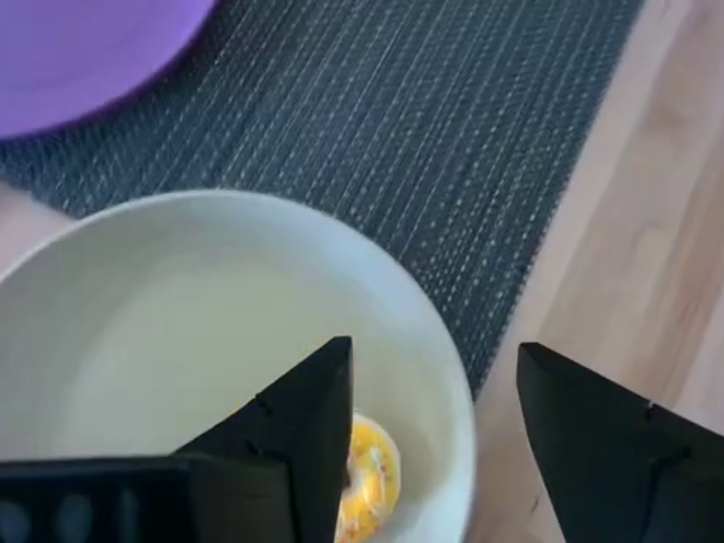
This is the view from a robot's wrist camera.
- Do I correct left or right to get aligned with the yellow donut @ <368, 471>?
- left
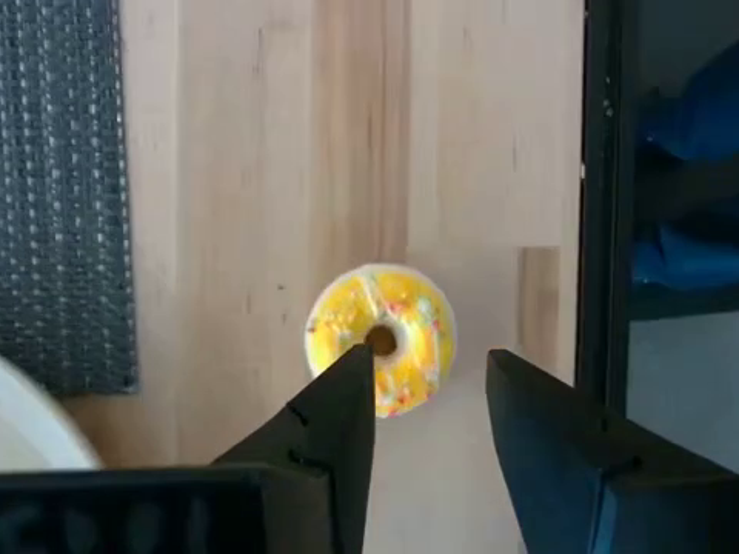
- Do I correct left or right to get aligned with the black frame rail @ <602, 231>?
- right
